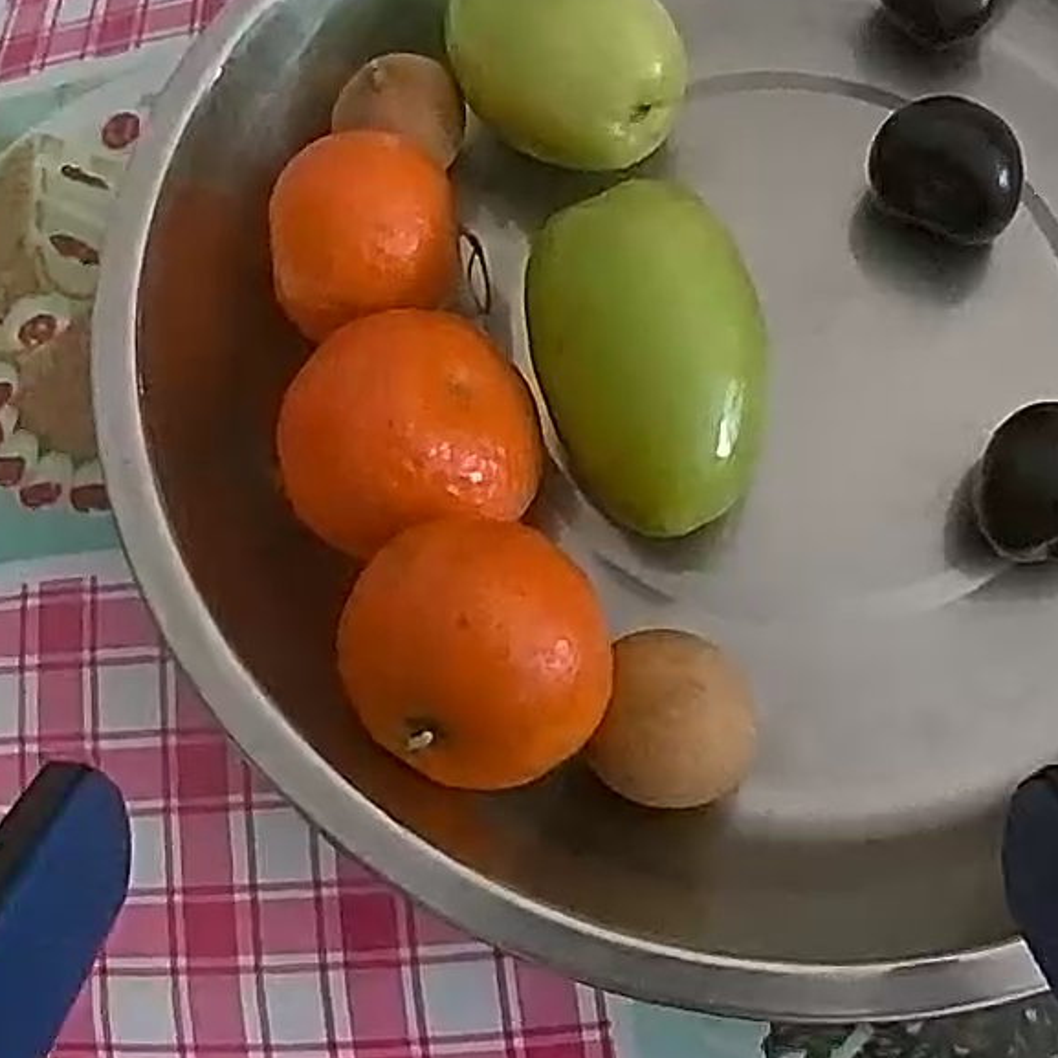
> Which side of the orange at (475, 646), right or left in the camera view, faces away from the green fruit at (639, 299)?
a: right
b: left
b
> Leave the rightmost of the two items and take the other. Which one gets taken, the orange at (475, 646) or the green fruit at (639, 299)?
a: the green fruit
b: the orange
b
